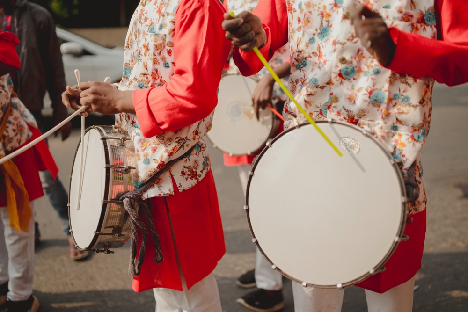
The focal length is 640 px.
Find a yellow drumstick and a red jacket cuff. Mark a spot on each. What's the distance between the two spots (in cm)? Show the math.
Yellow drumstick: at (292, 97), depth ≈ 146.8 cm
Red jacket cuff: at (145, 113), depth ≈ 159.8 cm
Gap in the image plane ≈ 36.0 cm
Depth gap = 159.8 − 146.8 = 13.0 cm
Total distance = √(gap in the image plane² + depth gap²) = √(36.0² + 13.0²) = 38.3 cm
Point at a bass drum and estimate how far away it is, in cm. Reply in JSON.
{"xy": [325, 205], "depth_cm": 149.1}
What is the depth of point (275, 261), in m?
1.538
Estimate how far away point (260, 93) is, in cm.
228.9
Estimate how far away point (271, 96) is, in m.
2.304
